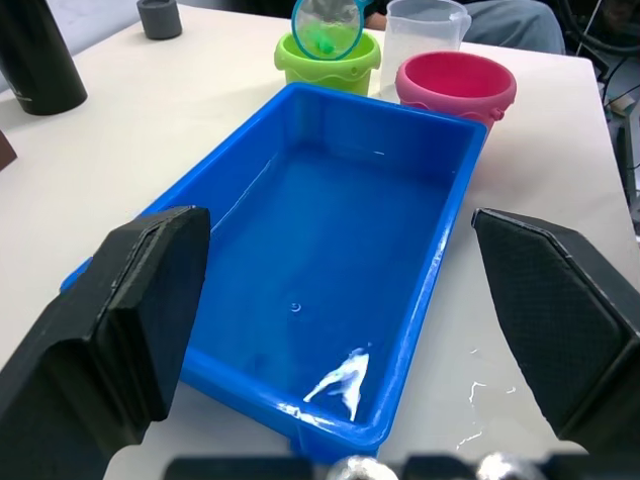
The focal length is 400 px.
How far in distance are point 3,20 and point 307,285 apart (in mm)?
441

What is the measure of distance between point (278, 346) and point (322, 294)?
5.1 cm

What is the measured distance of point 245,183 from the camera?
35.2cm

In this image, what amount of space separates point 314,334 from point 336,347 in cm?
1.7

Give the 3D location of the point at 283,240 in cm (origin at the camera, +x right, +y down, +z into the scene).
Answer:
(-3.0, 0.0, 32.9)

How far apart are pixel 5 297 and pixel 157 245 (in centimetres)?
31.6

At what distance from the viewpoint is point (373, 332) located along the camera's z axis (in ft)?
0.879

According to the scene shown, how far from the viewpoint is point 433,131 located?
352mm

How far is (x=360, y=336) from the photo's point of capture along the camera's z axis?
26.6 cm

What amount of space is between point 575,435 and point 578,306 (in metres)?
0.023

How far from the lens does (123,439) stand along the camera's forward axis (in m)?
0.067

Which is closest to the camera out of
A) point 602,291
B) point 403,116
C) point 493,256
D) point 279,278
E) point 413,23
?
point 602,291

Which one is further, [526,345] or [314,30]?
[314,30]

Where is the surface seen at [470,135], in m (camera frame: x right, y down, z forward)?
(0.129, -0.089, 0.337)

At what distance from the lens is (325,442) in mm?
178

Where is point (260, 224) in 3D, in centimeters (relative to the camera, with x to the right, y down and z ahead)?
(-5.1, -1.3, 34.1)

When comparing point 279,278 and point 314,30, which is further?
point 314,30

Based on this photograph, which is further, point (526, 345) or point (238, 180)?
point (238, 180)

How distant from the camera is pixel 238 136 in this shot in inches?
12.63

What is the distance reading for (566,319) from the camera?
67 millimetres

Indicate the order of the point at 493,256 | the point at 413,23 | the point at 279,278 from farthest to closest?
the point at 413,23
the point at 279,278
the point at 493,256

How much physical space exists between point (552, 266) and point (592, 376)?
19 millimetres

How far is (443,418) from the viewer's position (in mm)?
237
